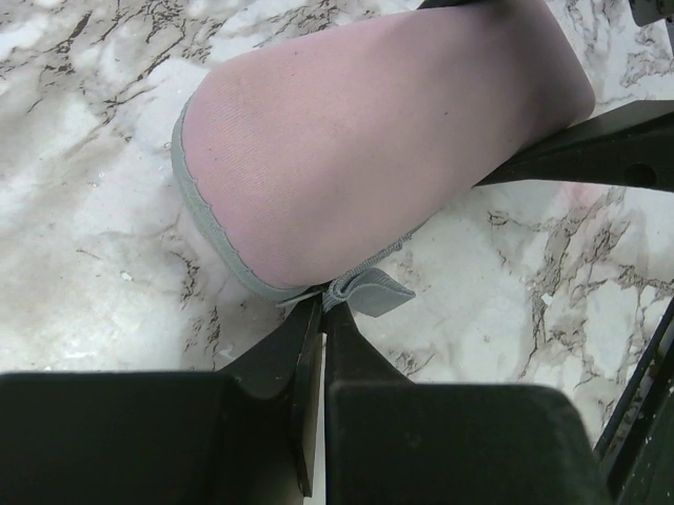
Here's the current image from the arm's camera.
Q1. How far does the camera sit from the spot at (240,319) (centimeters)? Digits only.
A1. 16.1

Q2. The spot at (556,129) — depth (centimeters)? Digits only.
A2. 15.8

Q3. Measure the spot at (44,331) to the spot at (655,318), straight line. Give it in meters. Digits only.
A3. 0.310

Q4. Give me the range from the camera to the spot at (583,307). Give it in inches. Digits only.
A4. 8.9

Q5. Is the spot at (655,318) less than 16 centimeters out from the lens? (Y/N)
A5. N

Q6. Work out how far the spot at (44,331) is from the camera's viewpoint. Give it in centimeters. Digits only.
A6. 13.7

